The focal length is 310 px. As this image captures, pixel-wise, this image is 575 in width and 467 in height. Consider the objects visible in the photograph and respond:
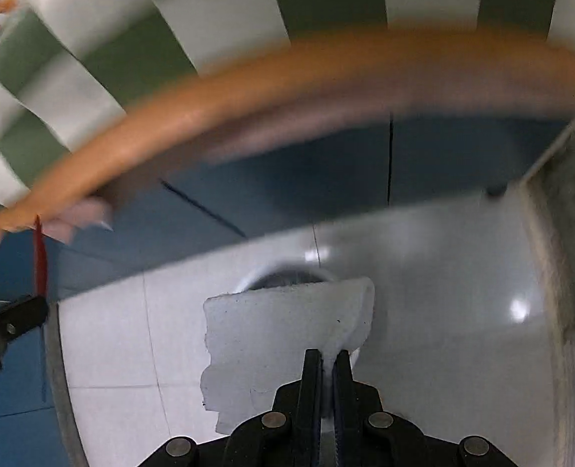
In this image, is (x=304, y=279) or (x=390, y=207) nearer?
(x=304, y=279)

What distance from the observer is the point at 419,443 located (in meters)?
0.056

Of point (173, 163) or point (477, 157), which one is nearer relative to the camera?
point (173, 163)

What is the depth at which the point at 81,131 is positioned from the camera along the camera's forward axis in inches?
8.80

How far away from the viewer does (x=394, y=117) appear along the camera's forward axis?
13.81 inches

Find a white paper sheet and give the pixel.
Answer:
(274,346)

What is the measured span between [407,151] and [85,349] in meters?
1.202

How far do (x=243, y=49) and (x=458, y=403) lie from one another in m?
0.788

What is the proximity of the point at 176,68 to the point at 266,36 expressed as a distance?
0.070 m

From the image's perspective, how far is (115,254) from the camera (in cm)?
65.5

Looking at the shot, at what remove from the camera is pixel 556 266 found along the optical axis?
56.2 cm

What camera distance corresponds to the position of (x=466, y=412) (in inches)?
21.91

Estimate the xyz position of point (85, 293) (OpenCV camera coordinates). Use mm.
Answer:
(-787, 192, 987)

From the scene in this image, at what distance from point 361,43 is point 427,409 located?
738mm

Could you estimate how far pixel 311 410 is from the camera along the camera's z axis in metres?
0.078

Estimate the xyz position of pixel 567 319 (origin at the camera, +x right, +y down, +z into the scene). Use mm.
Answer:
(707, 189, 519)

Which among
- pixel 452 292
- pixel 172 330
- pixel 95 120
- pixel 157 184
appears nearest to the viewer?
pixel 95 120

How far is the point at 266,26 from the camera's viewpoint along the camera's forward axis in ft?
0.594
